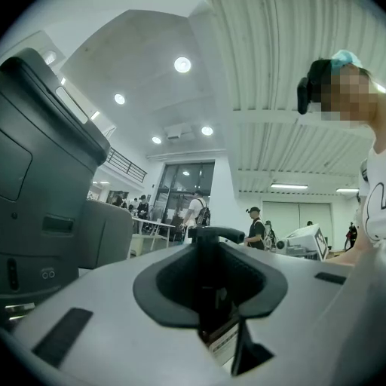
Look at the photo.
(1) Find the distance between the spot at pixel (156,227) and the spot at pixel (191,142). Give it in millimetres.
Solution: ~4278 millimetres
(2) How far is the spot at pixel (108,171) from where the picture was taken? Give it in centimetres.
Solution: ~441 centimetres
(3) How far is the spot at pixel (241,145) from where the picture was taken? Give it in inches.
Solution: ~83 inches
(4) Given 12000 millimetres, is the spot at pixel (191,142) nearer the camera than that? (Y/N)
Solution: Y
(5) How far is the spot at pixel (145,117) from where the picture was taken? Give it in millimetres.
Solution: ~4345 millimetres
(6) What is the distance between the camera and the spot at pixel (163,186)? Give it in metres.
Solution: ~6.22 metres
